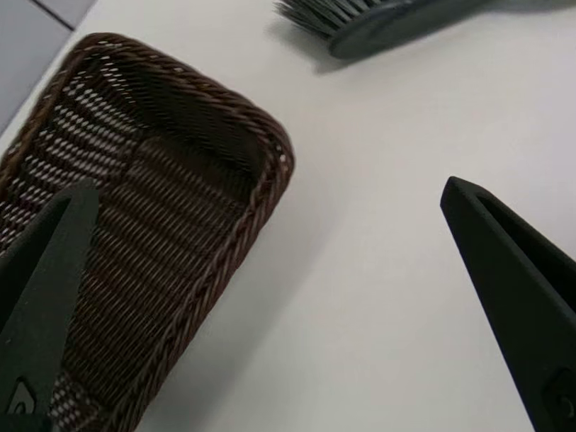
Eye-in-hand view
Find the depth of pixel (278, 144). about 27.7 centimeters
In terms of depth, which comes first from the camera: pixel (271, 30) or pixel (343, 399)? pixel (343, 399)
Estimate depth: pixel (441, 168). about 34.2 centimeters
camera to pixel (464, 120) distance pls about 34.3 centimeters
Please tell me the depth of pixel (236, 316) as seen from the camera. about 37.0 centimeters
From the camera, how far is pixel (312, 328)? about 35.0 centimeters
